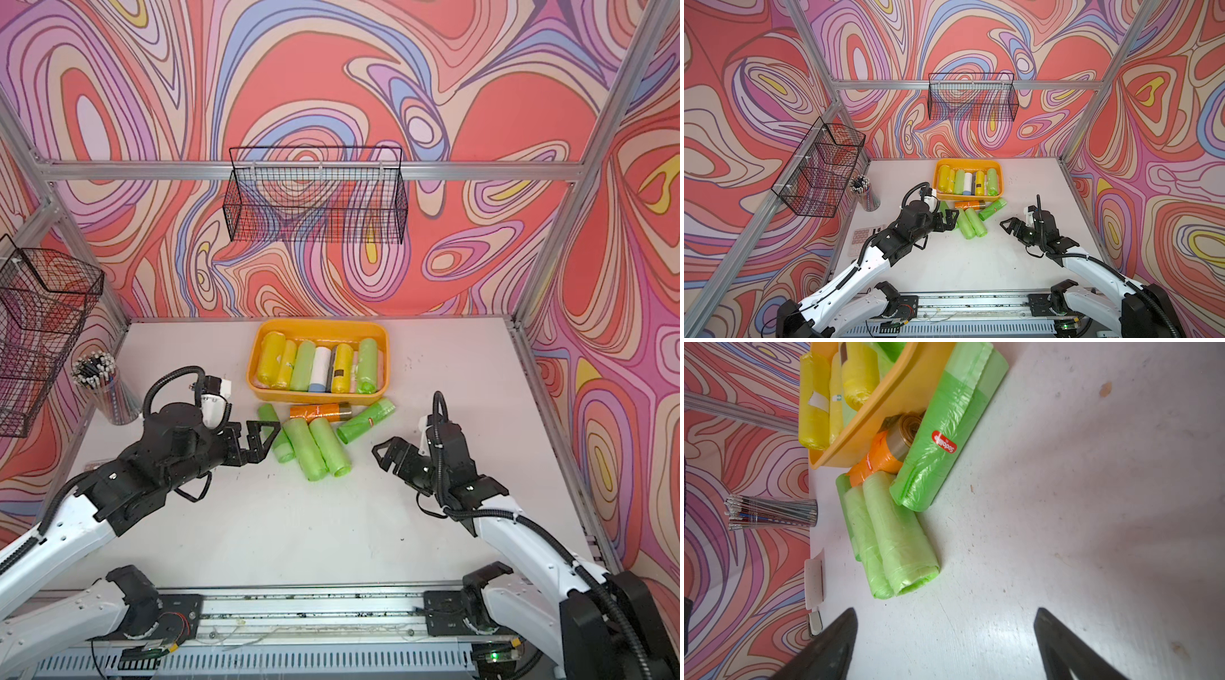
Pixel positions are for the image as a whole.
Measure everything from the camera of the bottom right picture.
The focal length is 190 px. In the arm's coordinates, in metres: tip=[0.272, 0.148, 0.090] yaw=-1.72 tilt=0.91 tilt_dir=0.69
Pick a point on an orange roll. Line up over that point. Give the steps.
Orange roll: at (874, 459)
Spot straight below the gripper: (1016, 585)
Error right in the picture: about -0.165 m
Error up in the picture: about 0.126 m
Picture right, in the arm's axes = (cos(yaw), sin(yaw)) = (cos(-1.72), sin(-1.72)) = (-0.149, -0.989)
Picture up, in the arm's axes = (-sin(yaw), cos(yaw)) = (0.989, -0.149)
Move = error right * picture right + error up * picture up = -0.165 * (-0.149, -0.989) + 0.126 * (0.989, -0.149) = (0.149, 0.144) m
Target = tip + move = (0.272, 0.148) + (0.149, 0.144) = (0.421, 0.292) m
Distance to move = sqrt(0.149^2 + 0.144^2) = 0.207 m
Lined up before moving (within 0.02 m)? 0.207 >= 0.02, so no
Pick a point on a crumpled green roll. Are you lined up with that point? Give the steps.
Crumpled green roll: at (942, 438)
Spot straight below the gripper: (1016, 585)
Error right in the picture: about -0.047 m
Error up in the picture: about 0.116 m
Picture right, in the arm's axes = (cos(yaw), sin(yaw)) = (cos(-1.72), sin(-1.72)) = (-0.149, -0.989)
Picture up, in the arm's axes = (-sin(yaw), cos(yaw)) = (0.989, -0.149)
Move = error right * picture right + error up * picture up = -0.047 * (-0.149, -0.989) + 0.116 * (0.989, -0.149) = (0.122, 0.029) m
Target = tip + move = (0.272, 0.148) + (0.122, 0.029) = (0.394, 0.177) m
Distance to move = sqrt(0.122^2 + 0.029^2) = 0.125 m
Lined up (within 0.02 m)? 0.125 >= 0.02, so no
